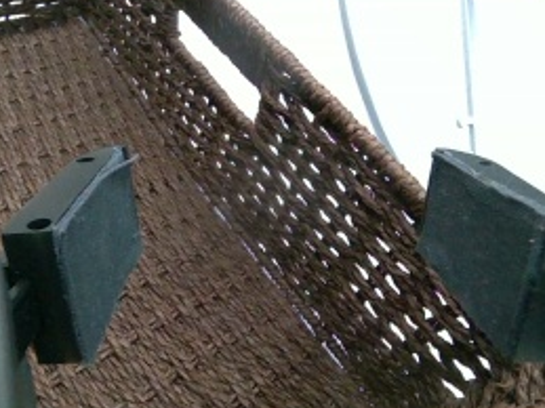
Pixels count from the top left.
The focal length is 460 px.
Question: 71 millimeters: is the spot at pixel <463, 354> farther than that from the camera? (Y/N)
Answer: Y

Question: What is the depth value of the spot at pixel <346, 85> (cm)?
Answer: 38 centimeters

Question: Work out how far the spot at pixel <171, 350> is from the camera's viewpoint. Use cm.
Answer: 22 centimeters

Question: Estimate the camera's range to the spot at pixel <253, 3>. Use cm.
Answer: 43 centimeters

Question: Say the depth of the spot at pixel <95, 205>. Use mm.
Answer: 89 millimeters

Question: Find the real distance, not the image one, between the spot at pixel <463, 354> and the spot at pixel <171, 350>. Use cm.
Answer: 13 centimeters

